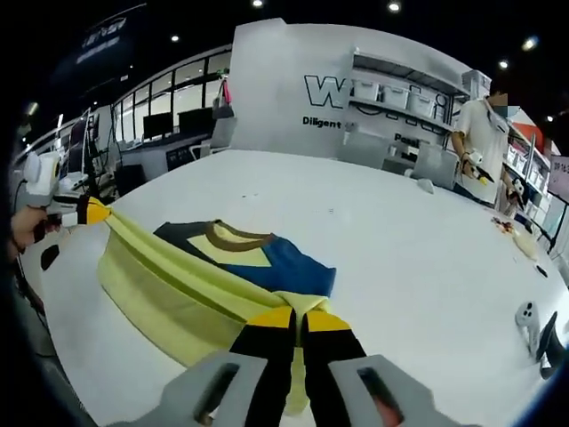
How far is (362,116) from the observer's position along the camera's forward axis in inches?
83.75

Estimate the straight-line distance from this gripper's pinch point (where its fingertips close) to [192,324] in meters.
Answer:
0.140

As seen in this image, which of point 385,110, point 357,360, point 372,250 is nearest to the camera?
point 357,360

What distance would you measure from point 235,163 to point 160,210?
452mm

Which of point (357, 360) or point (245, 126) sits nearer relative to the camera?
point (357, 360)

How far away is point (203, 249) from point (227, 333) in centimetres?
16.9

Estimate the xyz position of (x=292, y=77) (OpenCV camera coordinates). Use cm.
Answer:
(-3.7, -201.5, 203.9)

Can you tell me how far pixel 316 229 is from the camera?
0.375 metres

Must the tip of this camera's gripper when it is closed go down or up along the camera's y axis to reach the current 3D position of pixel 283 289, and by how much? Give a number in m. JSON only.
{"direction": "down", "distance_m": 0.032}

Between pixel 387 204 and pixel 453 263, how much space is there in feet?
0.892

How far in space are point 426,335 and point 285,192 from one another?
0.467 metres

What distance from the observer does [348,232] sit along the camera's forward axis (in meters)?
0.371

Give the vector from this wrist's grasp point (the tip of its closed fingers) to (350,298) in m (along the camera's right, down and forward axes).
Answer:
(0.065, 0.048, 0.107)

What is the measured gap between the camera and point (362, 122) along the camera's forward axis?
2.163m

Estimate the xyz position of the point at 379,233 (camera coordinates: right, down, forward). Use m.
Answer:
(0.181, 0.023, 0.375)

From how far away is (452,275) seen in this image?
0.867 ft

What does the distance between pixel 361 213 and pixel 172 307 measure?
0.431 metres

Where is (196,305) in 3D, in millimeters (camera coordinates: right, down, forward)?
(-111, 94, 177)

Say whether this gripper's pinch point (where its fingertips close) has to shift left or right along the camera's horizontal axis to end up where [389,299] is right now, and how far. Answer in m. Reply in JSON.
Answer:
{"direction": "right", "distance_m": 0.126}

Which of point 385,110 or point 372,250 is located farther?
point 385,110

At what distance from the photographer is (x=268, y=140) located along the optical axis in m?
2.558

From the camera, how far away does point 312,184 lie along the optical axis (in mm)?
587

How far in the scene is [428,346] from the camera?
0.515 ft

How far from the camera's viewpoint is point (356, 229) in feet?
1.266

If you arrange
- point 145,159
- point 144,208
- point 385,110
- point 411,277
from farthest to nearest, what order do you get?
point 385,110, point 145,159, point 144,208, point 411,277

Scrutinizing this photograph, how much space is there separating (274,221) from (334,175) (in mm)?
405

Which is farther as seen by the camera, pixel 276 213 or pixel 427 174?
pixel 427 174
